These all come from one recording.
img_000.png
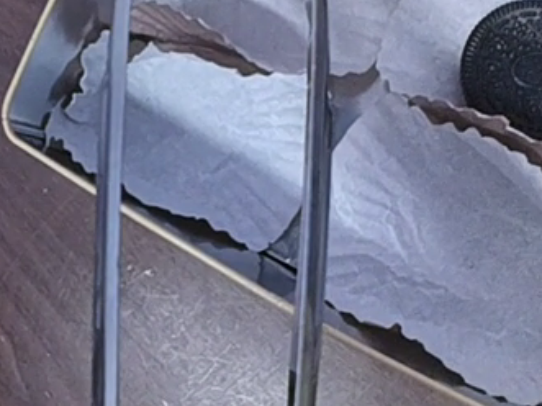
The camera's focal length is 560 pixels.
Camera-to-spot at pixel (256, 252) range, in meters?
Seen from the camera, the spot at pixel (256, 252) lies at a depth of 0.175 metres.
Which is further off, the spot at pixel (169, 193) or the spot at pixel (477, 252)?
In this photo, of the spot at pixel (169, 193) and the spot at pixel (477, 252), the more distant one is the spot at pixel (169, 193).
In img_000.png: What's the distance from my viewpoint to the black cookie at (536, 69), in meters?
The black cookie at (536, 69) is at a depth of 0.146 metres.
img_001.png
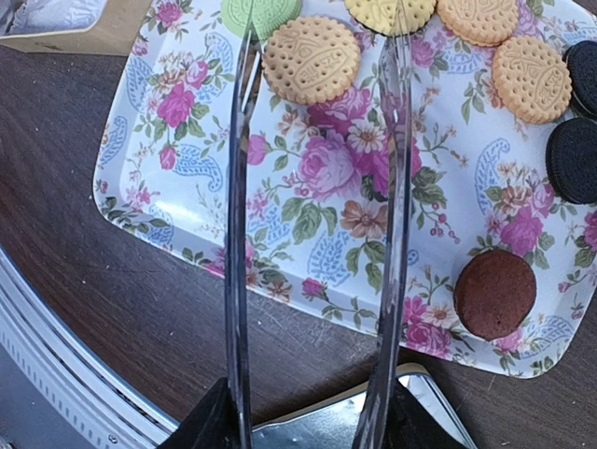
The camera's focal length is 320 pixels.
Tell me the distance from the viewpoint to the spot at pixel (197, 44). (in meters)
Judging by eye, the spot at pixel (197, 44) is 0.159 metres from the camera.
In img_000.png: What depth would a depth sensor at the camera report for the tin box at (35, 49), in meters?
Relative to the camera, the tin box at (35, 49) sits at a depth of 0.157 metres.
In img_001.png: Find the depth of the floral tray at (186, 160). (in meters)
Judging by eye, the floral tray at (186, 160) is 0.166 metres from the camera.
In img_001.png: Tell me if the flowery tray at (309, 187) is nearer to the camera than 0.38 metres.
Yes
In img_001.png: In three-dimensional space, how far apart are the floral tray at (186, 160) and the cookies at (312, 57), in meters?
The real-world distance between the floral tray at (186, 160) and the cookies at (312, 57) is approximately 0.086 metres.
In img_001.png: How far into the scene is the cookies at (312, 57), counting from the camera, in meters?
The cookies at (312, 57) have a depth from the camera of 0.136 metres.
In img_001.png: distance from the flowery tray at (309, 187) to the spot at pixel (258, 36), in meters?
The actual distance between the flowery tray at (309, 187) and the spot at pixel (258, 36) is close to 0.084 metres.
